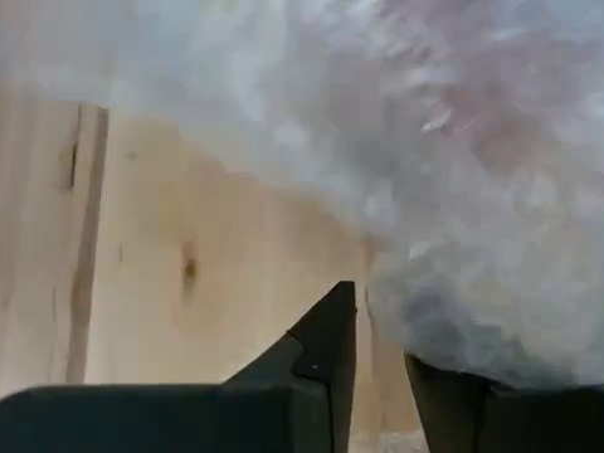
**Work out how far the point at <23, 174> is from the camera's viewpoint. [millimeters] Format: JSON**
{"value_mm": 232}

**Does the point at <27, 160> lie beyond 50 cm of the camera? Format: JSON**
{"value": false}

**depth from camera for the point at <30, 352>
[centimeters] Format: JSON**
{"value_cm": 20.3}

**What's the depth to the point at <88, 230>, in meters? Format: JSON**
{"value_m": 0.214}

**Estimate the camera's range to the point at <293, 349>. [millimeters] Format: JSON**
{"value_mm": 69}

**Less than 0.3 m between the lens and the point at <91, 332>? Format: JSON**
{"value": true}

